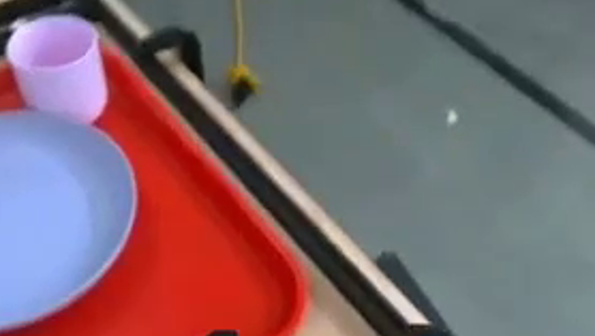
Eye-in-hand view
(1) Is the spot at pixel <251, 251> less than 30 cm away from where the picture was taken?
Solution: No.
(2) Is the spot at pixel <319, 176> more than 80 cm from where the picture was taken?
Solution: Yes.
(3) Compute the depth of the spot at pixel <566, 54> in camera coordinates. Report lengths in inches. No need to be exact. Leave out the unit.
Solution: 92
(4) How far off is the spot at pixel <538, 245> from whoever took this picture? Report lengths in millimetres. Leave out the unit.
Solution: 1799
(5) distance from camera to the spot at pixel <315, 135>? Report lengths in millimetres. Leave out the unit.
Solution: 2023
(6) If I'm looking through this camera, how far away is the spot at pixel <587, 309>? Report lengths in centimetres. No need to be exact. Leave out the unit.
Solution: 167
